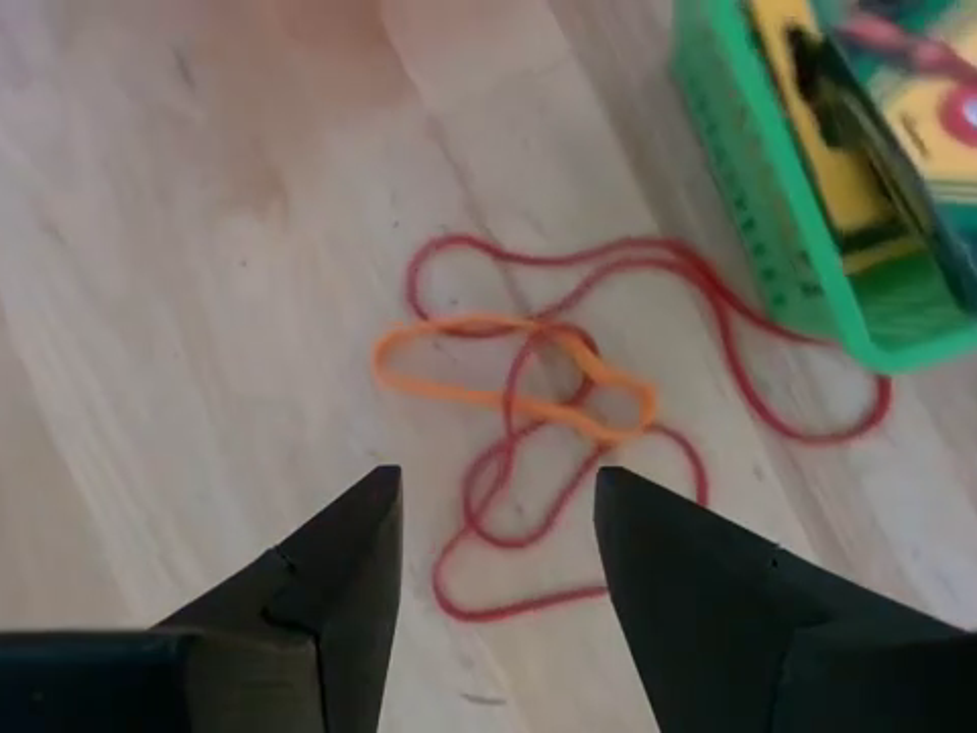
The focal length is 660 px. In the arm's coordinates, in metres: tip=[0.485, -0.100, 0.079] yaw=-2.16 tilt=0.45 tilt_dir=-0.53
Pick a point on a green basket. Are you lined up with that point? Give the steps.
Green basket: pixel (886, 312)
Spot straight below the gripper: (487, 468)
Error right in the image: about 0.082 m
Error up in the image: about 0.034 m
Image right, in the arm's axes = (cos(yaw), sin(yaw)) = (cos(-2.16), sin(-2.16)) = (-0.556, -0.831)
Image up, in the arm's axes = (-sin(yaw), cos(yaw)) = (0.831, -0.556)
Move = error right * image right + error up * image up = 0.082 * (-0.556, -0.831) + 0.034 * (0.831, -0.556) = (-0.017, -0.087) m
New position = tip + move = (0.485, -0.100) + (-0.017, -0.087) = (0.468, -0.187) m
Length of the move = sqrt((-0.017)^2 + (-0.087)^2) = 0.089 m
Lined up (within 0.02 m)? 0.089 >= 0.02, so no
